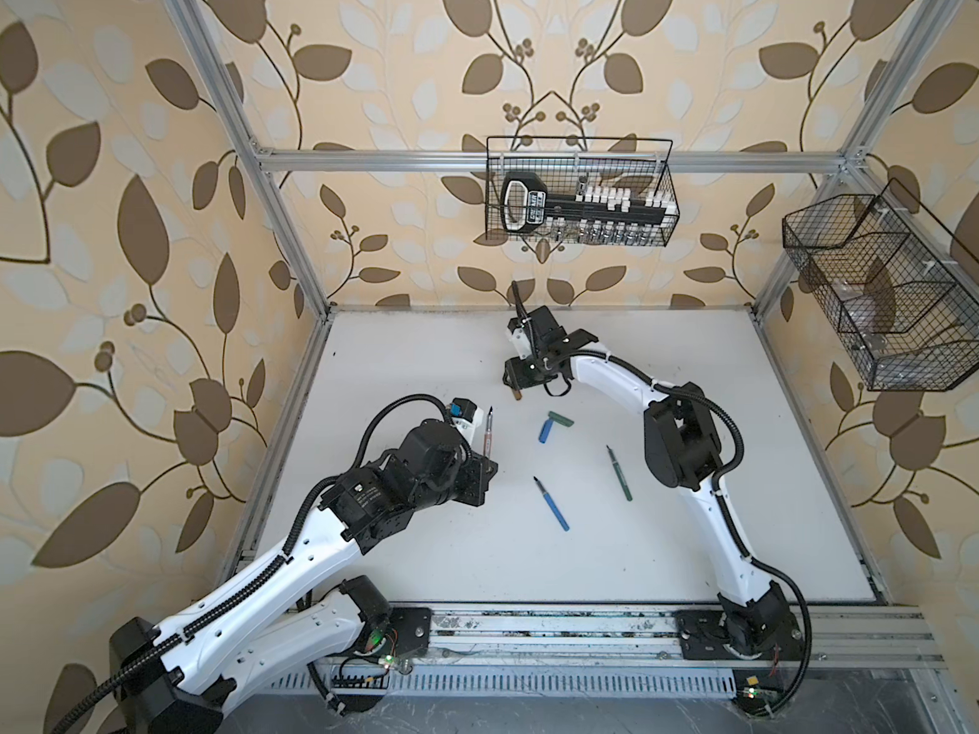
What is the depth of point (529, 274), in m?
1.180
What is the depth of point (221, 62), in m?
0.815
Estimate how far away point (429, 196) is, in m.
1.009
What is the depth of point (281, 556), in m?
0.463
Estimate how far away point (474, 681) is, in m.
0.715
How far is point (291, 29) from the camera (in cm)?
77.8
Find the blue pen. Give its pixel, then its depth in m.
(552, 504), 0.889 m
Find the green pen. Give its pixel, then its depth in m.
(629, 497), 0.899 m
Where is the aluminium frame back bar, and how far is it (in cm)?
(265, 160), 93.0 cm
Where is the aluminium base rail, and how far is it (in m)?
(706, 639), 0.742 m
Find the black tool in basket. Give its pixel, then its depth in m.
(527, 203), 0.846 m
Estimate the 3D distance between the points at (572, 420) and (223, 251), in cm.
76.6
